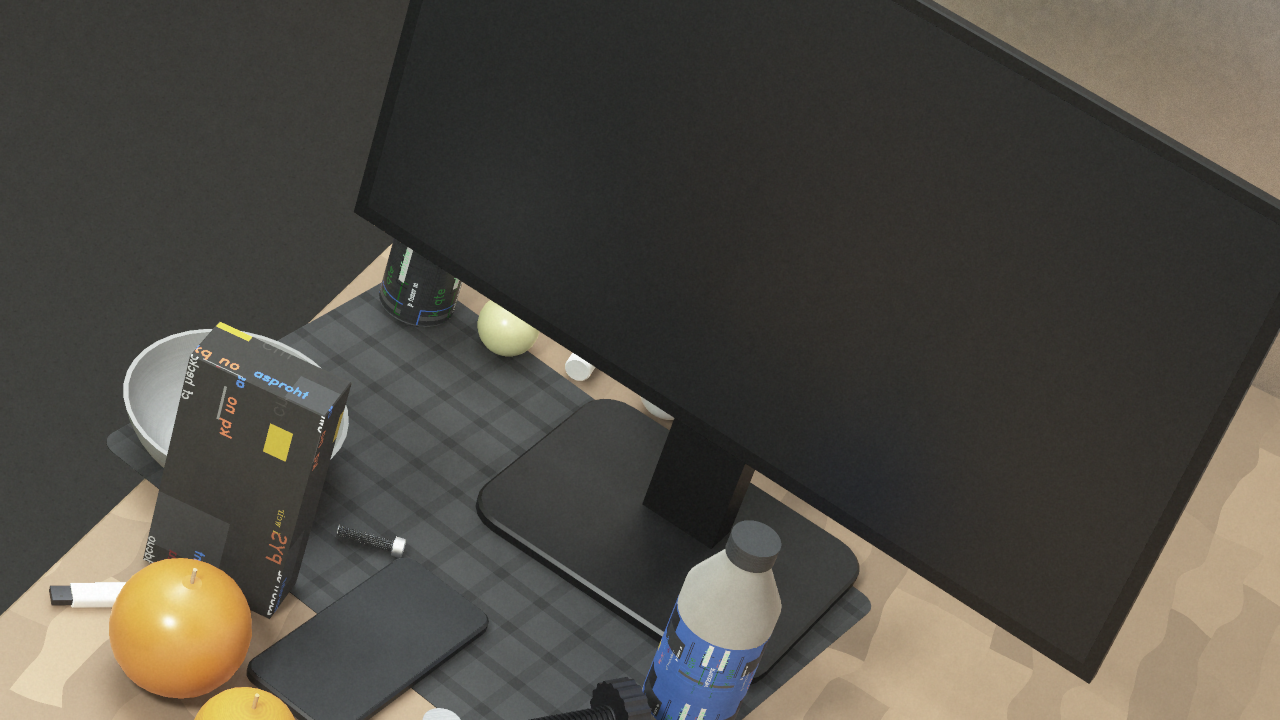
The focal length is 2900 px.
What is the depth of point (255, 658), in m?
1.696
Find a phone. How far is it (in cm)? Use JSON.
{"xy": [369, 645], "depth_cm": 172.9}
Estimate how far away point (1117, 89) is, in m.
2.125
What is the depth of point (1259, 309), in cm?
157.2
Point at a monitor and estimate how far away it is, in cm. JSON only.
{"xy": [833, 296], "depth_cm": 172.2}
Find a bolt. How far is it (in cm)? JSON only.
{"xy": [373, 540], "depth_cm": 179.8}
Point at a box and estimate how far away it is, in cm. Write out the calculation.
Pixel: (247, 463)
Edges: (168, 449), (321, 491)
Size in pixels = √((321 − 168)² + (491 − 449)²) = 159 px
Physical size ≈ 9.2 cm
Depth = focal length × physical size ÷ size in pixels = 2900 × 9.2 ÷ 159 = 167.8 cm
